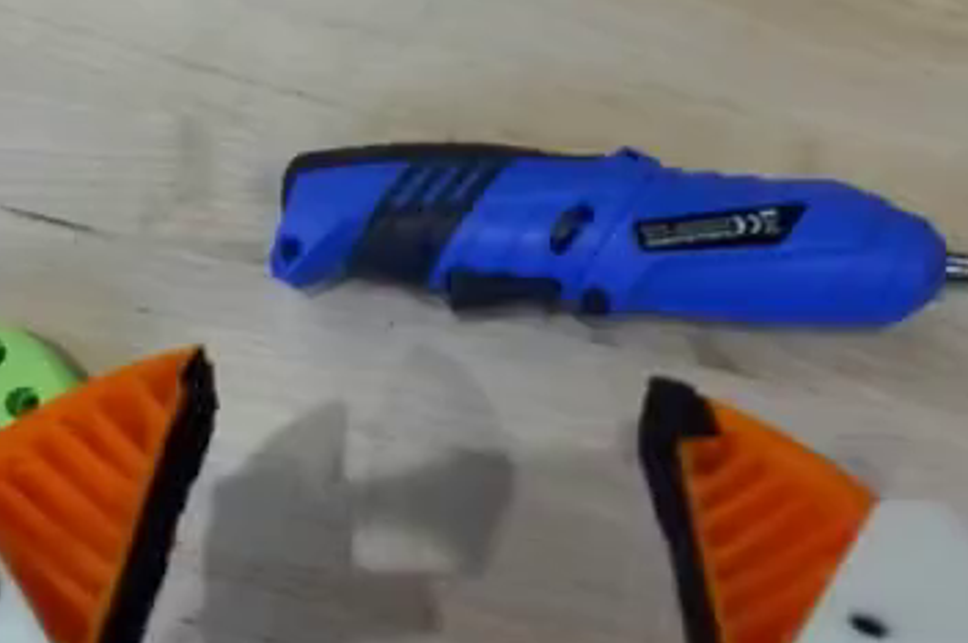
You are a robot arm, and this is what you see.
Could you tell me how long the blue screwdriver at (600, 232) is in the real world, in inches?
7.8 inches
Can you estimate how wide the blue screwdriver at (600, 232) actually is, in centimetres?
4.9 centimetres
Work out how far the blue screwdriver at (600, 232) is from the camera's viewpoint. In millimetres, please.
293 millimetres
